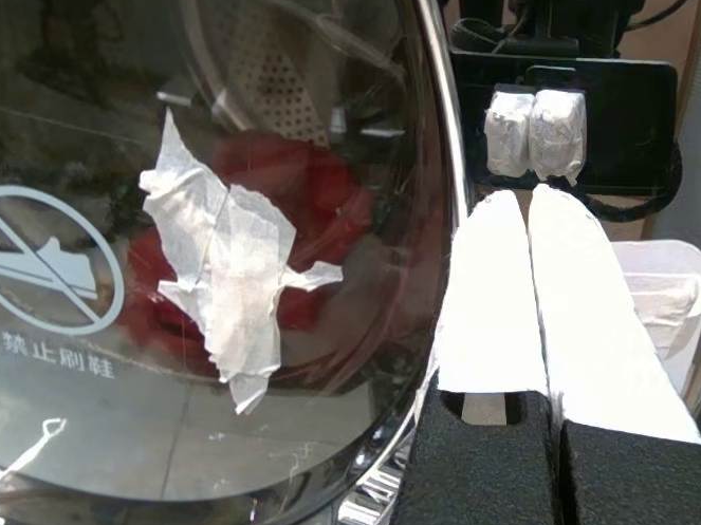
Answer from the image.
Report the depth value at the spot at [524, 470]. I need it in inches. 2.9 inches
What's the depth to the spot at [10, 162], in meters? 0.198 meters
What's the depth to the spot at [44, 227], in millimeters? 209 millimeters
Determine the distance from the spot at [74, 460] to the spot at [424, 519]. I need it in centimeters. 25.1 centimeters
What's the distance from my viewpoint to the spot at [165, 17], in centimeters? 16.1 centimeters
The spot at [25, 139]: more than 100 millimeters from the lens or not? Yep
